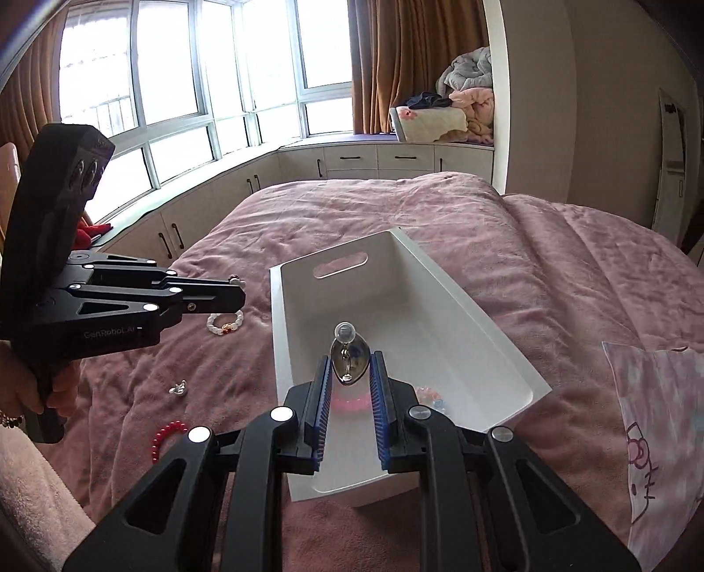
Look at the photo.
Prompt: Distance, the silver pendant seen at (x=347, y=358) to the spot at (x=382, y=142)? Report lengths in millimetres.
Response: about 1670mm

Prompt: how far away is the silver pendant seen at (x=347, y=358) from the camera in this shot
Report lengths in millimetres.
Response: about 124mm

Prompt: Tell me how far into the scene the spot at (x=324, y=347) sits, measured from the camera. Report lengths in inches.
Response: about 13.8in

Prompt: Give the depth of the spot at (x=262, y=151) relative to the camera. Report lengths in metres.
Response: about 1.688m

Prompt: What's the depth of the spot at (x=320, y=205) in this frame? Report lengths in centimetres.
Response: about 69.7cm

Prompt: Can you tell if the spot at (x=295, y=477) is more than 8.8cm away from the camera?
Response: yes

